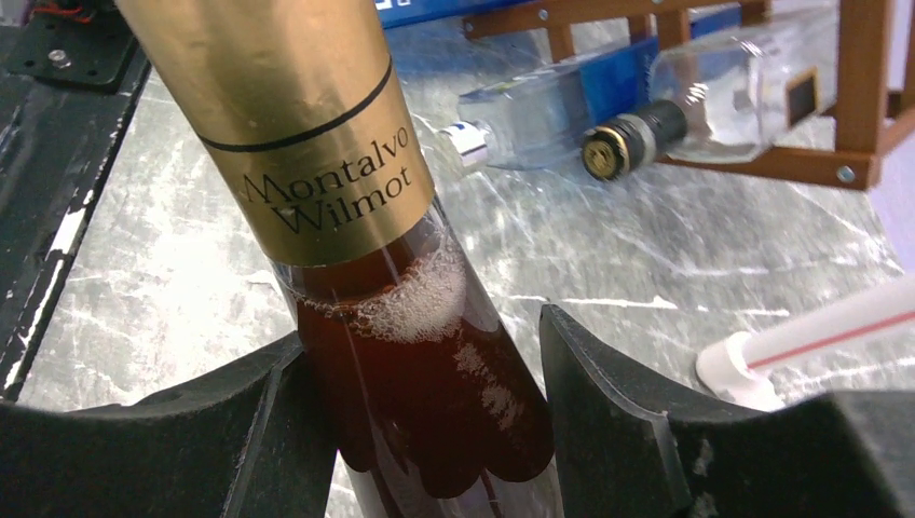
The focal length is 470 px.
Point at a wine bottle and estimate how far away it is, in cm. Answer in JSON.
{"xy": [741, 83], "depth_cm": 26.0}
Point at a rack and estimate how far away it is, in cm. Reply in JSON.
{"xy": [843, 167], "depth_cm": 25.6}
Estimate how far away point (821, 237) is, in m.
0.456
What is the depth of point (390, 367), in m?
0.094
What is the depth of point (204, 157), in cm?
34.7
